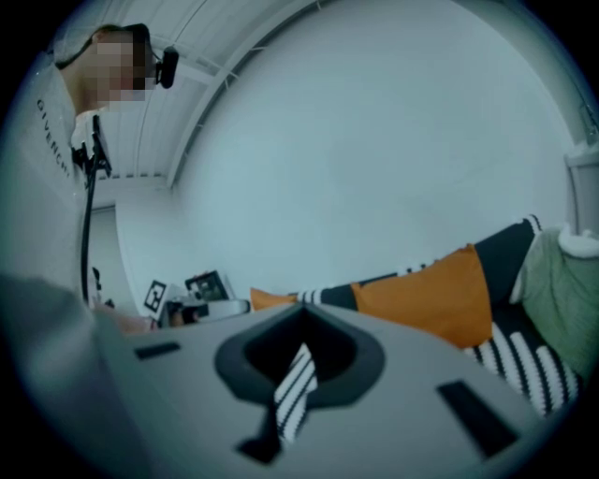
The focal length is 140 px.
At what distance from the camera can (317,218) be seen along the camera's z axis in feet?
2.516

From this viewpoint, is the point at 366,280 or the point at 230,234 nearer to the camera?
the point at 366,280

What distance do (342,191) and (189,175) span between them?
206.6 cm

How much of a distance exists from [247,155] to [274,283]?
99.8 cm

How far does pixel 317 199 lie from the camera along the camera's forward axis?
2.438ft

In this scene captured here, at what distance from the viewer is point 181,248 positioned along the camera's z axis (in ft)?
5.902

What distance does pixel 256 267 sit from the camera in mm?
1133

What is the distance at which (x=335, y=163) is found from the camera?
65.2 cm

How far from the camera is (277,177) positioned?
0.851 metres

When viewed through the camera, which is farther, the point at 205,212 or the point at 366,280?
the point at 205,212

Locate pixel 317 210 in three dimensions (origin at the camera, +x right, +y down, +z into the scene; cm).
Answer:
(8.7, -13.5, 75.7)

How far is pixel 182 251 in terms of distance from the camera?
1.801 metres

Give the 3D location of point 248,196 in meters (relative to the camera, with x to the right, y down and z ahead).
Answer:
(-0.404, -0.297, 1.021)

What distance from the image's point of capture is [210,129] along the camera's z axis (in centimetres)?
117.6

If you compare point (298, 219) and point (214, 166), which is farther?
point (214, 166)

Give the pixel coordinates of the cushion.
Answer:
[426,294]

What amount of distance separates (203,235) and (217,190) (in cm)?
70.0

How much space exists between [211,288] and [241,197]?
1082mm
